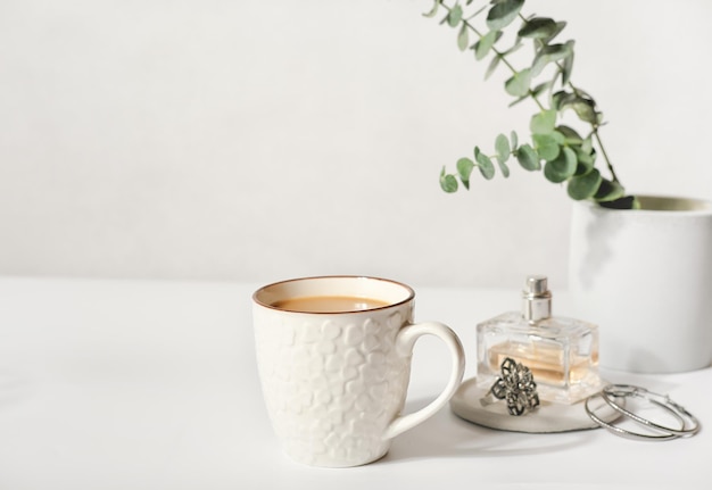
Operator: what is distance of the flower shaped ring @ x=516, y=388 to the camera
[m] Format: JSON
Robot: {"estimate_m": 0.834}
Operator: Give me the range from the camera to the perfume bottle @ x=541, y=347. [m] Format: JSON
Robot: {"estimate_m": 0.868}
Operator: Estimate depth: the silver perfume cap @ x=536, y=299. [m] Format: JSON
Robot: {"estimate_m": 0.875}
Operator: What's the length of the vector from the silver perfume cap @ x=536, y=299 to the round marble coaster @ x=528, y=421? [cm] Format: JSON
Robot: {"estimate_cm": 9.0}
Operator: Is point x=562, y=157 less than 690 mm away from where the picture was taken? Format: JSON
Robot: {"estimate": false}
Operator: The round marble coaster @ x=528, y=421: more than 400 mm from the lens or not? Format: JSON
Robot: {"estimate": true}
